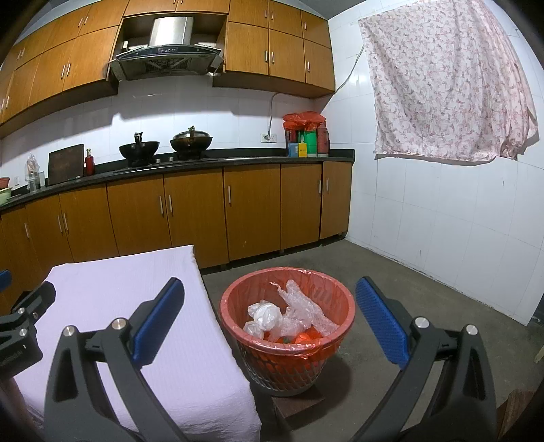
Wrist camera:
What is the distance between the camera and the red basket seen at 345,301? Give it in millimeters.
410
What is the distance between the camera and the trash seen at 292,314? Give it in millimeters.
419
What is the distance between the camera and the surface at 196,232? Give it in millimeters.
1288
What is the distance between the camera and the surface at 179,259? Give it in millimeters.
552
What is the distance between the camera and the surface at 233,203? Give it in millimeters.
1353
